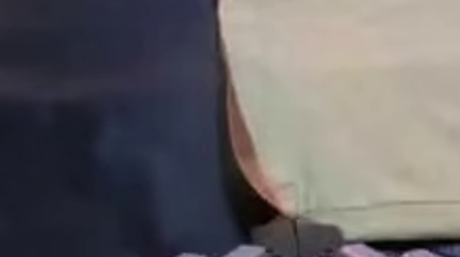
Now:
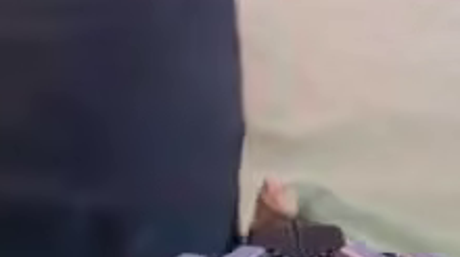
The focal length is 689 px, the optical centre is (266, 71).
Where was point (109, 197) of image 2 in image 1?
[79, 84]
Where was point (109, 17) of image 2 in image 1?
out of view
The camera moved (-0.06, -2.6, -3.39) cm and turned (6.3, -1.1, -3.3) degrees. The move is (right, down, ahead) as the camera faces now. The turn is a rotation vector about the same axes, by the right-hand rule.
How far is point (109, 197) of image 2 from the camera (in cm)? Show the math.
Same point in image 1: (79, 84)
Lens distortion: small
Without the rotation = (79, 84) rotated by (-6.3, 1.1, 3.3) degrees = (89, 149)
Shift in y = 149 - 197 = -48 px
Pixels from centre = 149 - 71 = 78 px
Depth = (focal length * move down - pixels from centre * move ahead) / shift = (689 * (-2.6) - 78 * (-3.39)) / (-48) = (-1791.4 - (-264.42)) / (-48) = -1526.98 / (-48) = 31.8 cm
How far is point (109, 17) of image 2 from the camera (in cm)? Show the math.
Same point in image 1: out of view, so can't triangulate
Estimated depth ≈ 46.3 cm
